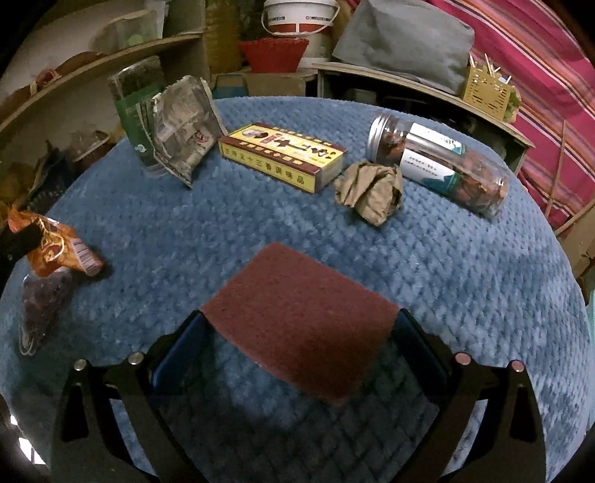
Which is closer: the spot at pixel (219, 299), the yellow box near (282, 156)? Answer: The spot at pixel (219, 299).
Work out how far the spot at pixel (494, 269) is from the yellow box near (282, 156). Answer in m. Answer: 0.204 metres.
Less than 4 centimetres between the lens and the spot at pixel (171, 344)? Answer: No.
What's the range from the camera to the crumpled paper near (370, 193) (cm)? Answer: 14.9 centimetres.
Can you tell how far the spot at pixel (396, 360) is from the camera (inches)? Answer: 3.9 inches.
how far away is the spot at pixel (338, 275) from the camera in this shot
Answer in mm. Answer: 122 millimetres.
